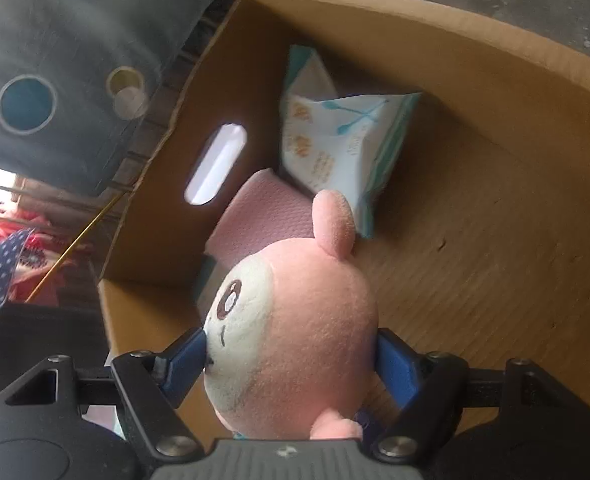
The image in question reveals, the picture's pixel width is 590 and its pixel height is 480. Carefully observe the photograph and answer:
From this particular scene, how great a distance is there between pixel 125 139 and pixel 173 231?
3.804 feet

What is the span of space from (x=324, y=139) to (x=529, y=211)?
15.1 centimetres

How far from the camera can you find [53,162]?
119.7cm

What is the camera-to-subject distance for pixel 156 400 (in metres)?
0.070

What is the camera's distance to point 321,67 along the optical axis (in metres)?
0.275

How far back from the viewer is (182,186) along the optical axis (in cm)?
31.8

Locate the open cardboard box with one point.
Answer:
[532,105]

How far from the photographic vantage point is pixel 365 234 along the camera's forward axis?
258 millimetres

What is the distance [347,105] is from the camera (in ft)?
0.810

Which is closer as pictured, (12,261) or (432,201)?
(432,201)

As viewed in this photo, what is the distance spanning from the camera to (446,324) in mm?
211

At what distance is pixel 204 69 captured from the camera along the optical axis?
26.3 cm

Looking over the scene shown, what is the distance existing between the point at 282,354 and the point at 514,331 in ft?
0.482

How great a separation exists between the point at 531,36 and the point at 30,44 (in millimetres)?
1342

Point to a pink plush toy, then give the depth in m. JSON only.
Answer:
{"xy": [291, 344], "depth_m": 0.111}

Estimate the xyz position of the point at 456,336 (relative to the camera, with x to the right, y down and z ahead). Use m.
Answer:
(0.097, 0.057, 0.205)

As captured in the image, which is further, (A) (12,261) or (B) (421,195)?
(A) (12,261)

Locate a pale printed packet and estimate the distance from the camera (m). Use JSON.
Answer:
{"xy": [341, 141], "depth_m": 0.254}

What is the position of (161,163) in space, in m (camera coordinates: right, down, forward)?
(-0.112, -0.064, 0.295)
